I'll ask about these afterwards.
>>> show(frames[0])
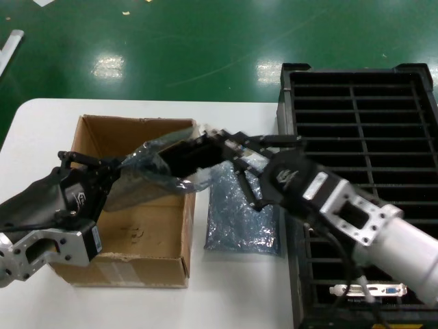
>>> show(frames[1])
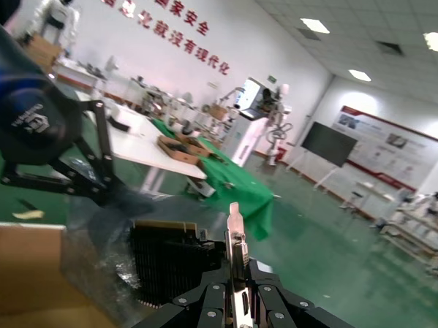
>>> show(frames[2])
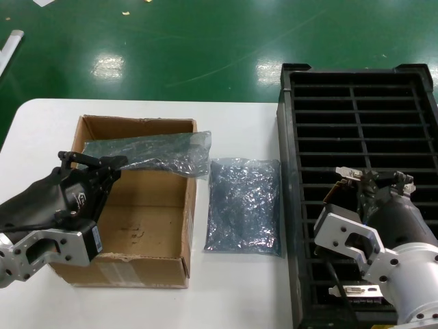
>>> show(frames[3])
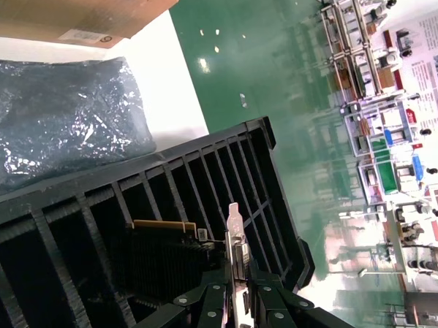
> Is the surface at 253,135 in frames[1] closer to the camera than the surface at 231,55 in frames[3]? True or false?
false
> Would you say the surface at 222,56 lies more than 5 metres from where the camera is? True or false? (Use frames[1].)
true
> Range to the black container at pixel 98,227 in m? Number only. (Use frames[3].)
0.31
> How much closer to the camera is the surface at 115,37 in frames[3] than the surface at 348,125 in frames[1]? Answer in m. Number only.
6.47
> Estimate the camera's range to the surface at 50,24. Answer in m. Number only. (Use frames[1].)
4.75
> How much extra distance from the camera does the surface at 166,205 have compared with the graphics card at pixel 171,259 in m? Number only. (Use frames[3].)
0.14
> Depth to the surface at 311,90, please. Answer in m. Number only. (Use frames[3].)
4.30
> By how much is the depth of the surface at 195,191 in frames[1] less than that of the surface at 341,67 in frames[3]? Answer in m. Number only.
2.27
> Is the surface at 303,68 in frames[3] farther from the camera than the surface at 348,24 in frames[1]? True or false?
false
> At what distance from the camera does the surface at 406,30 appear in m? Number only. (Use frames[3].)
5.53
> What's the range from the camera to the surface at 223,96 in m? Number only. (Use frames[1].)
6.82
